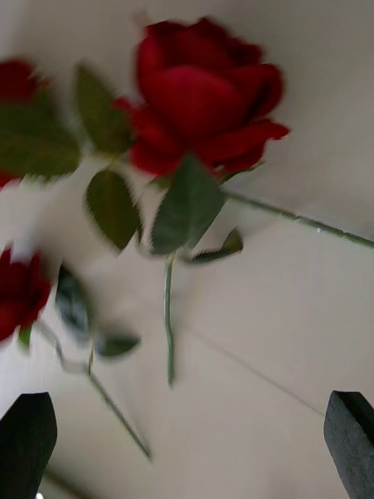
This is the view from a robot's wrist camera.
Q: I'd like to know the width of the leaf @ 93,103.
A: 0.9 inches
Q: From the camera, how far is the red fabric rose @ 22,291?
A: 10.1 inches
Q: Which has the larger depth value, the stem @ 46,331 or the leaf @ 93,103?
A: the stem
